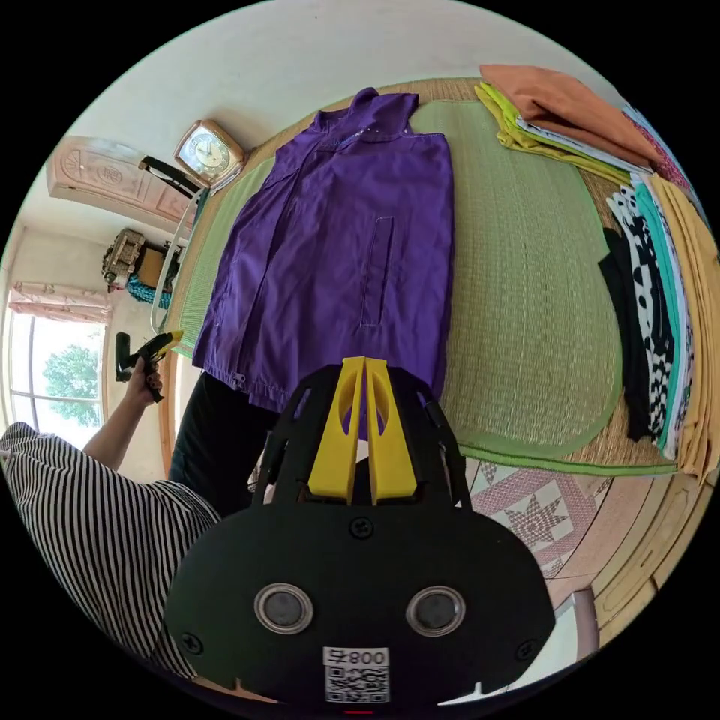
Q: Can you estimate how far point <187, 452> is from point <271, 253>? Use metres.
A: around 0.458 m
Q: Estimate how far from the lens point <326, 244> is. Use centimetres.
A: around 29.5 cm
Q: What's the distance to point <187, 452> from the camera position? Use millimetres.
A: around 343 mm
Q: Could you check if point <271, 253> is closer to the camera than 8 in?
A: no
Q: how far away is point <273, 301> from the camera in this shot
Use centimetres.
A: around 32.2 cm
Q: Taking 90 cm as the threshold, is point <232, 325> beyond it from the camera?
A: no
